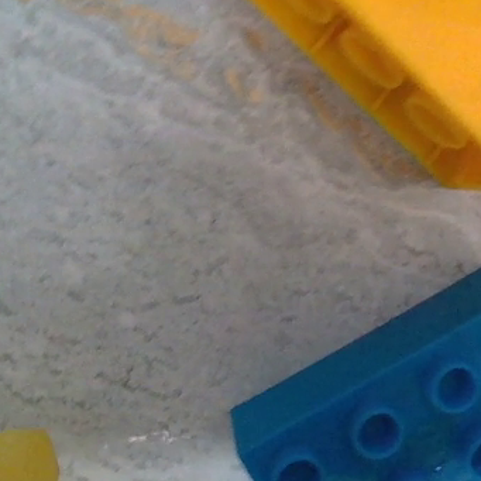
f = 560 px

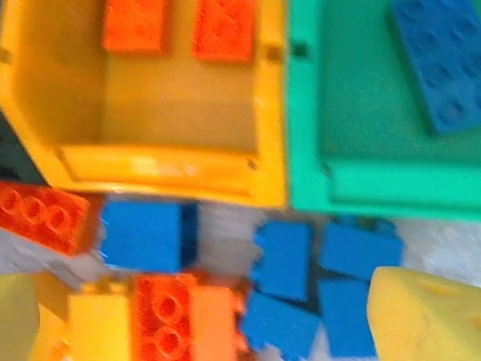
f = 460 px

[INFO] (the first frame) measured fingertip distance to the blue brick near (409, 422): 0.9 inches
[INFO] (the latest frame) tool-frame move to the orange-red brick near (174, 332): Left 0.5 inches, then down 4.4 inches, then forward 3.3 inches
